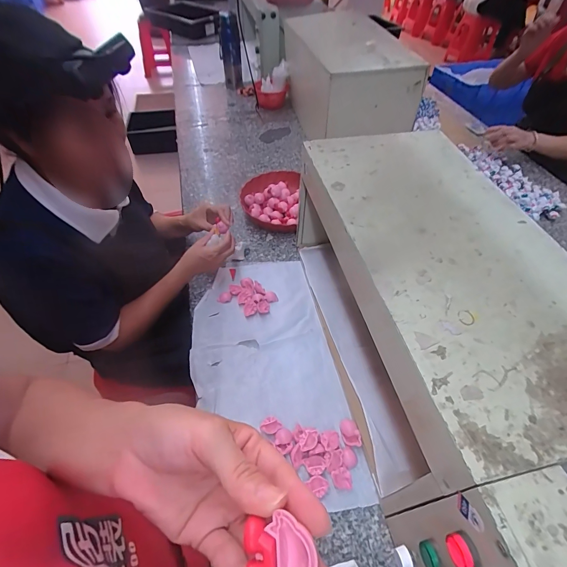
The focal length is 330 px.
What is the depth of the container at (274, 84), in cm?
136.6
